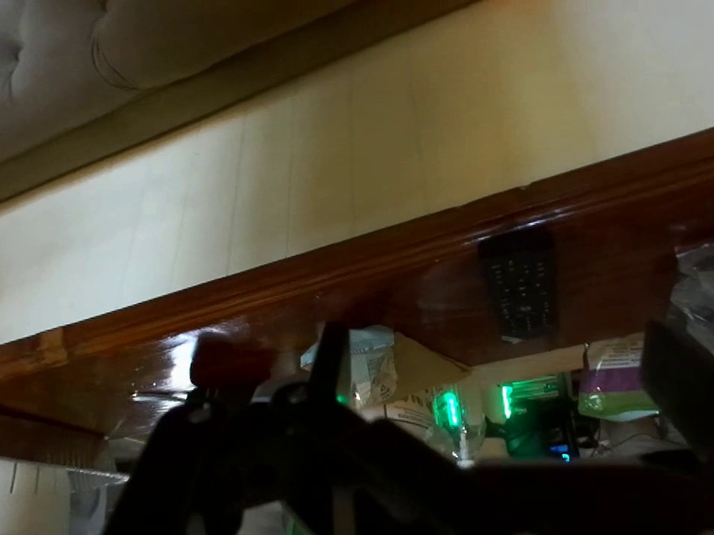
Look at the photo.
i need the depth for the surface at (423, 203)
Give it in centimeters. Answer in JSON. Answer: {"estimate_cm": 54.4}
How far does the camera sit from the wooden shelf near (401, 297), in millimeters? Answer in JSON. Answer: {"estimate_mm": 485}
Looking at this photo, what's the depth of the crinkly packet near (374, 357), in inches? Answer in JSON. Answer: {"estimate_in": 19.6}
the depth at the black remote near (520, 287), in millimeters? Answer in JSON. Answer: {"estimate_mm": 442}
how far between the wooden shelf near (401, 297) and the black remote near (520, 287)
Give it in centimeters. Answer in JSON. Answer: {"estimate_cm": 10.5}
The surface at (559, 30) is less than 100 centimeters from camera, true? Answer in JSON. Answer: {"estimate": true}
